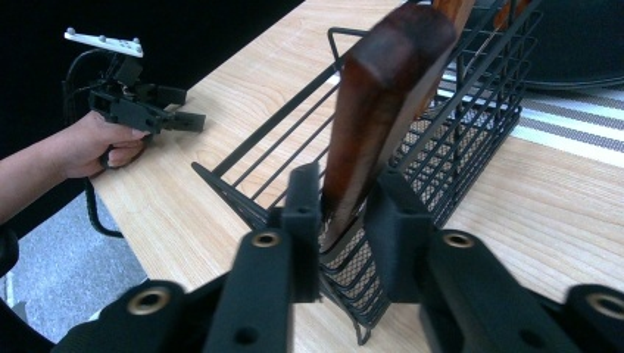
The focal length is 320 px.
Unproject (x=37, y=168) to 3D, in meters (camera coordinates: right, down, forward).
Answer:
(-0.325, -0.009, 0.377)

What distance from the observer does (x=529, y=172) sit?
0.25 meters

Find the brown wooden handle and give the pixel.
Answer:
[383,111]

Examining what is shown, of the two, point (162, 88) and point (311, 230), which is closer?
point (311, 230)

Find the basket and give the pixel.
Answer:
(473, 124)

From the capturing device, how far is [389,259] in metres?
0.08

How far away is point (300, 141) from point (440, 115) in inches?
8.45

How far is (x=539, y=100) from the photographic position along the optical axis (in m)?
0.29

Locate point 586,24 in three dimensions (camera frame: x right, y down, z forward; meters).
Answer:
(0.275, -0.152, 0.318)

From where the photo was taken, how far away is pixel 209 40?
1110 mm

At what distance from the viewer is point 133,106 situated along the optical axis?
36.6 centimetres

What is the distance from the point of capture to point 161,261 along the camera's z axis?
308 millimetres

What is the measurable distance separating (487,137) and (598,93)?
0.12 m

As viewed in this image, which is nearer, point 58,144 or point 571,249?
point 571,249

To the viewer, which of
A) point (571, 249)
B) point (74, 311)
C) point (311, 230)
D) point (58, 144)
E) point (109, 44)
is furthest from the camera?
point (74, 311)

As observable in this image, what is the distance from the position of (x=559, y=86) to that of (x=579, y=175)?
78 millimetres

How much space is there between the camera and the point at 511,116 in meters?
0.26

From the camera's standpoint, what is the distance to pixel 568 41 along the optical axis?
31.0cm

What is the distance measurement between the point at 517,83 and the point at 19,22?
3.401 feet
